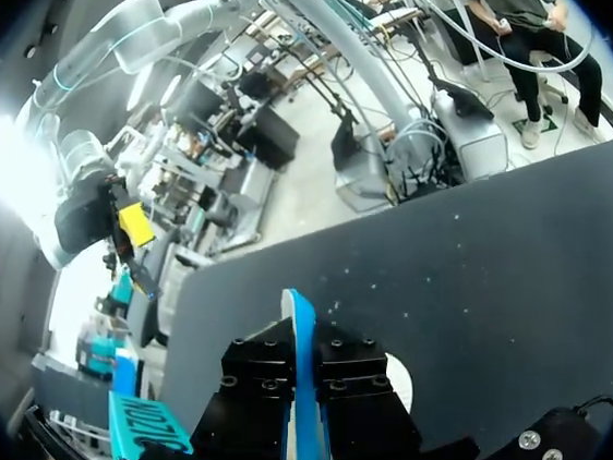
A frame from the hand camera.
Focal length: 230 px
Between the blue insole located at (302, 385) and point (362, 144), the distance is 108.3 centimetres.
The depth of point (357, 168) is 97.1 centimetres.
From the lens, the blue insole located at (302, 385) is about 7.9 centimetres away.
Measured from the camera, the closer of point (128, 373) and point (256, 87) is point (128, 373).
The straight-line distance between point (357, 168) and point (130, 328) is 172.9 centimetres.
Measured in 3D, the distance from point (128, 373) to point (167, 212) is 309.8 centimetres.
